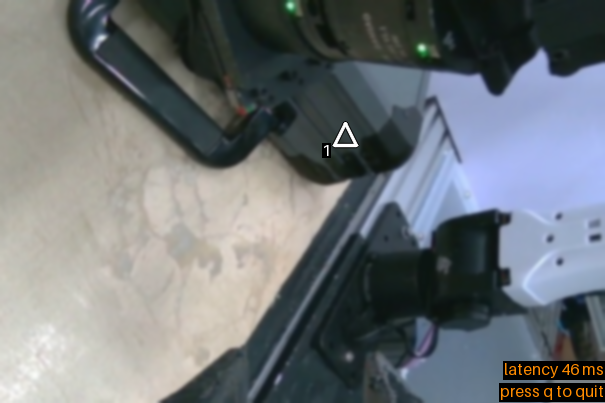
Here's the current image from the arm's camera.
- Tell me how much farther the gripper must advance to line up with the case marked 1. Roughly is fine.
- 247 mm.
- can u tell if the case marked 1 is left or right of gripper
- Right.
